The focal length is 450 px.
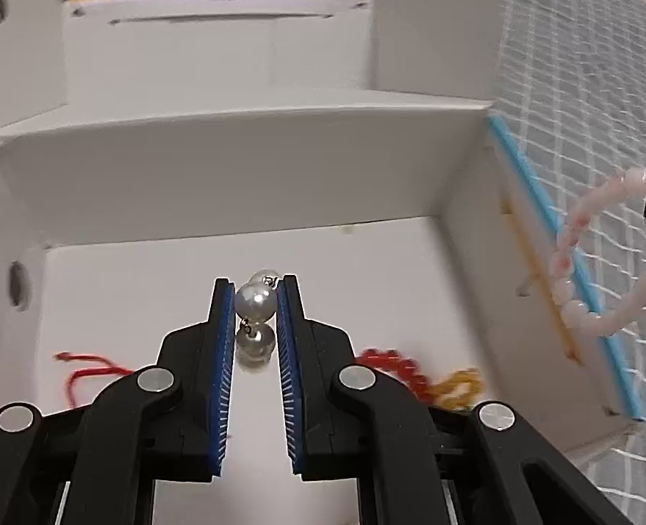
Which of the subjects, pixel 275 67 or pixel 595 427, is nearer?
pixel 595 427

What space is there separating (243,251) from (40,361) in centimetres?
16.8

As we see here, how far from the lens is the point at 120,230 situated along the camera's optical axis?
302 millimetres

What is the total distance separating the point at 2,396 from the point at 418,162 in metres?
0.311

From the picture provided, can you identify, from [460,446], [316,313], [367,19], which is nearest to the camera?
[460,446]

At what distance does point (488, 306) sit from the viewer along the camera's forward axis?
0.322m

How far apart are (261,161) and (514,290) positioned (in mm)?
189

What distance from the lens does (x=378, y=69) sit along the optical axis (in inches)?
18.22

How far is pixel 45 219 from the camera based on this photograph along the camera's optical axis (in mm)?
272

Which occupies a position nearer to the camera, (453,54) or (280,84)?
(453,54)

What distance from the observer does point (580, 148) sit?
1.621ft

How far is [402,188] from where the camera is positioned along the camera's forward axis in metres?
0.336

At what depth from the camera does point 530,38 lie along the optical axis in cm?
66.5

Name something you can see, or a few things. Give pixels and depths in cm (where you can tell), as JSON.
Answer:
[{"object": "red bead bracelet", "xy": [393, 362]}, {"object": "pearl earring", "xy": [254, 301], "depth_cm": 12.0}, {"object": "open white box", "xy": [226, 175], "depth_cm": 28.1}]

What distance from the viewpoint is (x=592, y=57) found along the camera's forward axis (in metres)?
0.674

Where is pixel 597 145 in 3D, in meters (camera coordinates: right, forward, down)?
(0.372, 0.509, -0.135)

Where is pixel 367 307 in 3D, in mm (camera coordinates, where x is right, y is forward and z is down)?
(33, 325, 33)

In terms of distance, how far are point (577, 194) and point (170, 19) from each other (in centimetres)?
47.3
